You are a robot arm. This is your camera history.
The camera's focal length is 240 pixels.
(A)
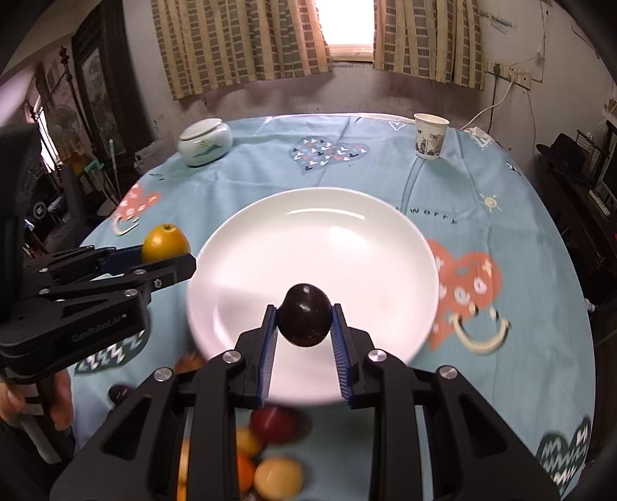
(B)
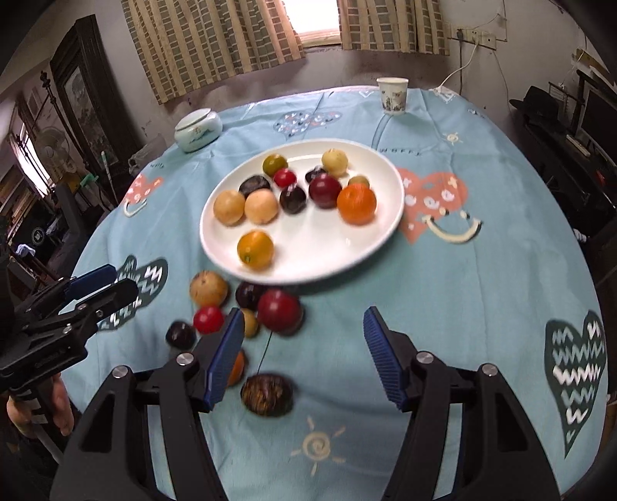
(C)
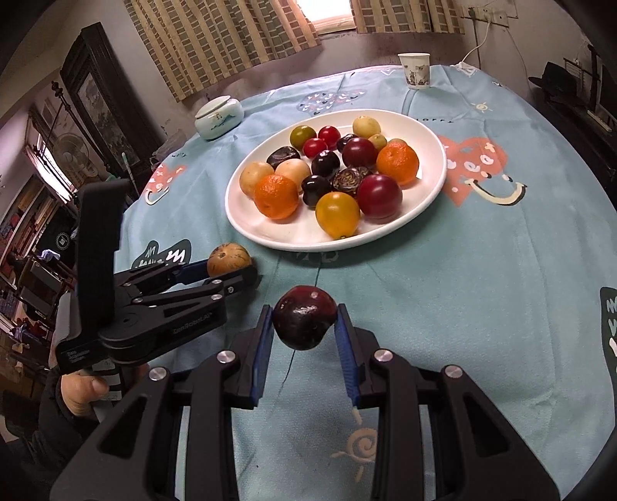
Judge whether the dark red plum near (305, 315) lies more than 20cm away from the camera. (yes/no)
No.

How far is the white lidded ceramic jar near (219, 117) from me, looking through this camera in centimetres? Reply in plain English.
That's 49.1cm.

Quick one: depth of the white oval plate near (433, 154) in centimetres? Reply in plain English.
Maybe 21.1cm.

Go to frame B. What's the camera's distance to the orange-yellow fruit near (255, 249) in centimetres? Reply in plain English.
23.6cm.

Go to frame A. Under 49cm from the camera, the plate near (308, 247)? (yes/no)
Yes.

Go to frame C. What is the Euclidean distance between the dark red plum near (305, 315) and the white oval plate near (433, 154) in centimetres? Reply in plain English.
Somewhere around 21.8cm.

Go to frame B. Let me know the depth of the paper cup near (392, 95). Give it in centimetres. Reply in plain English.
Maybe 40.9cm.

